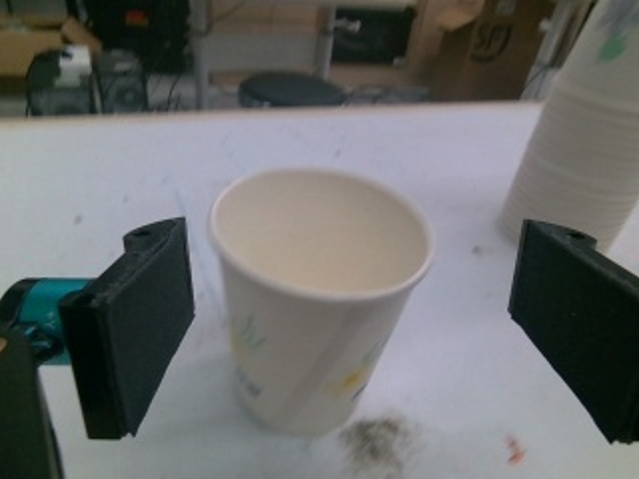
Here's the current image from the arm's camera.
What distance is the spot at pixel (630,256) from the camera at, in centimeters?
Looks like 30.0cm.
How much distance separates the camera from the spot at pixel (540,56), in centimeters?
Roughly 212.9cm.
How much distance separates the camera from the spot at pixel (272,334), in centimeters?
Close to 12.8cm.
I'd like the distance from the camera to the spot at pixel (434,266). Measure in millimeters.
Estimated at 265mm.
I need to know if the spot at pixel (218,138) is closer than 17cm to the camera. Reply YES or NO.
NO.
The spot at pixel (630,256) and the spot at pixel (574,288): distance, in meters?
Looks like 0.271m.
